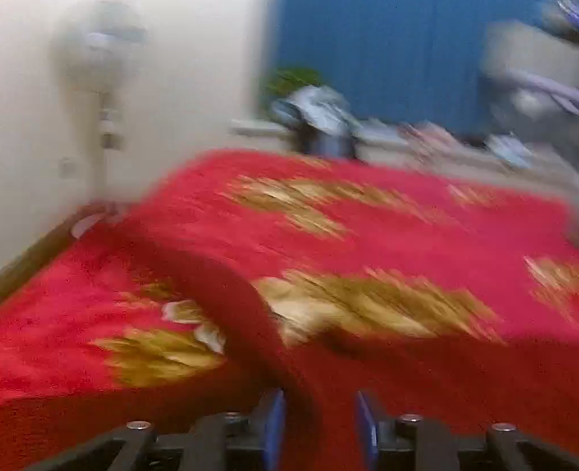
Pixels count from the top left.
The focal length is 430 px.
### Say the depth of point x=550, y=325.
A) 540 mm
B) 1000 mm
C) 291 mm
A

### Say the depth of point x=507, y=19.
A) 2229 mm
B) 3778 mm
A

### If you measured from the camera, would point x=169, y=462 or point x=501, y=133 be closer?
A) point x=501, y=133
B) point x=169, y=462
B

